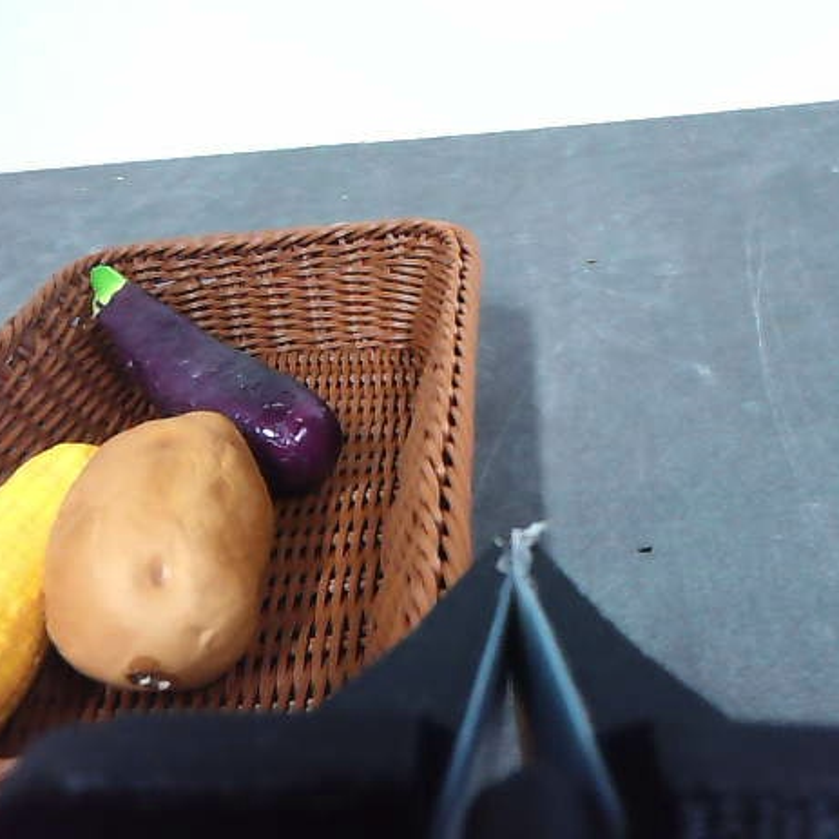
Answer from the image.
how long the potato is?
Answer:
~8.2 centimetres.
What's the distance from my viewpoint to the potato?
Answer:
~21.9 centimetres.
